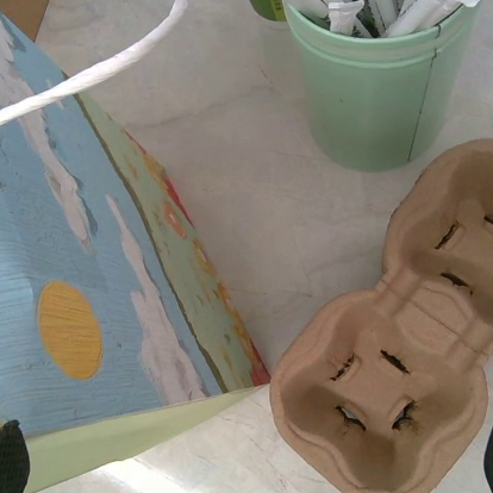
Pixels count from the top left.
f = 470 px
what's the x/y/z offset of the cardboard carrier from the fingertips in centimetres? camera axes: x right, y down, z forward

(10.5, -0.3, 16.0)

